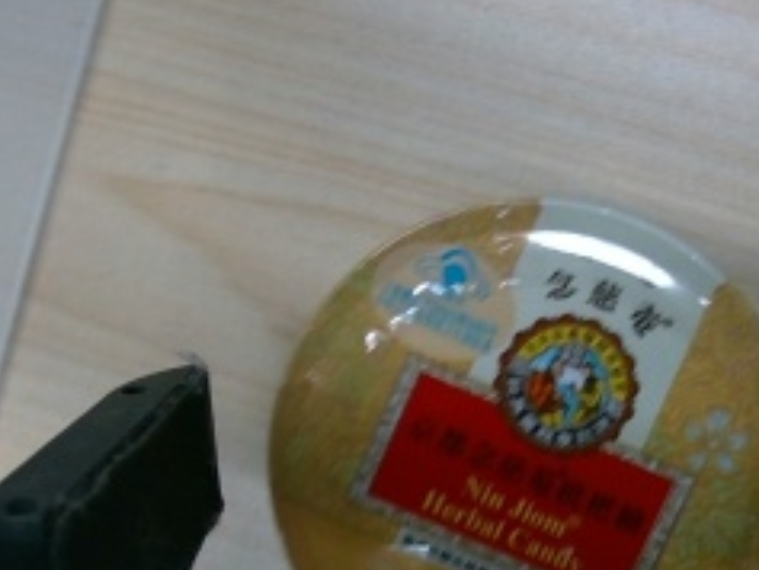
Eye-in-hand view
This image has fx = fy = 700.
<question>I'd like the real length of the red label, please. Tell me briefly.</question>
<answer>Looks like 0.037 meters.</answer>
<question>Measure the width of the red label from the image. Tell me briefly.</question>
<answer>0.015 meters</answer>
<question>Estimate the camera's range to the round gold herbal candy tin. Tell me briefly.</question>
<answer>I'd say 0.091 meters.</answer>
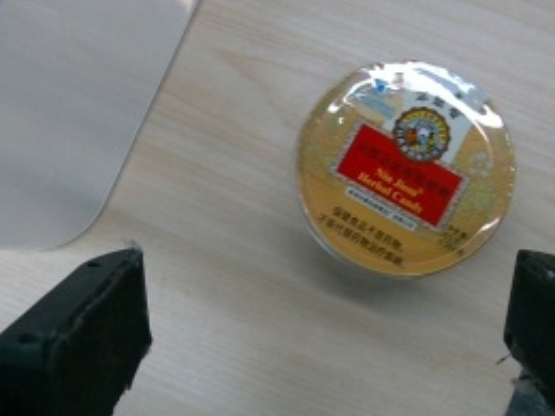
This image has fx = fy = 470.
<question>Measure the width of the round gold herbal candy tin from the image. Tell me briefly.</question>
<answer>0.068 meters</answer>
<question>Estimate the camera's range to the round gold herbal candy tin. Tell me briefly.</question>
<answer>I'd say 0.147 meters.</answer>
